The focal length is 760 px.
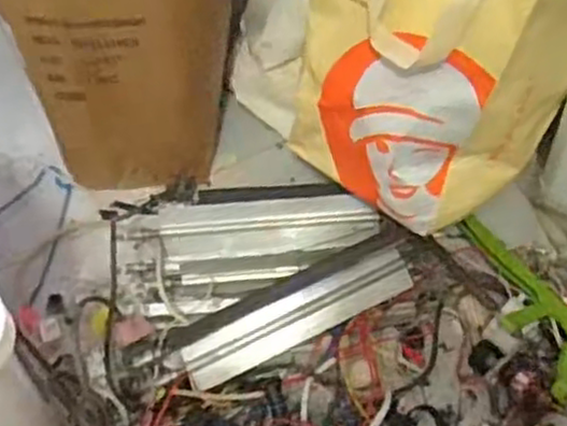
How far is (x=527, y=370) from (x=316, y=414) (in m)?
0.225

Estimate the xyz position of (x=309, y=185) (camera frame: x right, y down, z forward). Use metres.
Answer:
(0.035, -0.037, 1.027)

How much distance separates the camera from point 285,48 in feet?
3.417

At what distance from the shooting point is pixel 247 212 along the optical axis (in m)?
0.982

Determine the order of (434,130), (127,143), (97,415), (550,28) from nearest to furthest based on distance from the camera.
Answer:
(550,28), (434,130), (97,415), (127,143)

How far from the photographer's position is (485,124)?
72.4 cm

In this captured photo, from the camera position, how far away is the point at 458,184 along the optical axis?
78.6 cm

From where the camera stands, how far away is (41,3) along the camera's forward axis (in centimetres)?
79.1

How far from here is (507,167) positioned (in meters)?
0.778

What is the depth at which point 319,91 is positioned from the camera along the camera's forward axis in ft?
2.692

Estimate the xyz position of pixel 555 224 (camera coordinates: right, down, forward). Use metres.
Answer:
(0.336, 0.015, 0.913)

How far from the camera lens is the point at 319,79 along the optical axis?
0.810 m

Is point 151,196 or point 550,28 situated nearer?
point 550,28

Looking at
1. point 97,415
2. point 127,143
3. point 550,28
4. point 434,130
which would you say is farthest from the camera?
point 127,143

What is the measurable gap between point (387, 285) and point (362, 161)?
152 millimetres

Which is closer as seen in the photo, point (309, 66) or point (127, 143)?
point (309, 66)

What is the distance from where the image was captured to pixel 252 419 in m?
0.831

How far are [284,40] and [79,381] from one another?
0.501 meters

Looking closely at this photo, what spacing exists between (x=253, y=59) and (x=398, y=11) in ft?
1.307

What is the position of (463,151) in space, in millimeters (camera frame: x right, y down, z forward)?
(182, -63, 758)

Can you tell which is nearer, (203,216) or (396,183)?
(396,183)

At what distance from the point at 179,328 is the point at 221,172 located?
0.816 ft

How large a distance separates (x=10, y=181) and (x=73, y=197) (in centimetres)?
10.5
